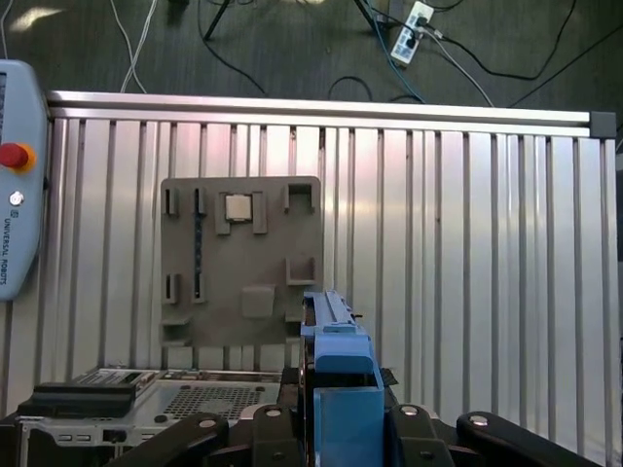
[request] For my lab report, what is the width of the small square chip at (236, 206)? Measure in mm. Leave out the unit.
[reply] 33
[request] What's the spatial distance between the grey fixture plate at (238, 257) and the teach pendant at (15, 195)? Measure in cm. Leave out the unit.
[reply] 28.0
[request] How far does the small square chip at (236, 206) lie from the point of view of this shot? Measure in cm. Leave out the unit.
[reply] 49.3
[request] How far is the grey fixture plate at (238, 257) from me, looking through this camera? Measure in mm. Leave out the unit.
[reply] 498
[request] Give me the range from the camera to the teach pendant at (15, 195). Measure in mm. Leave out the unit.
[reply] 463
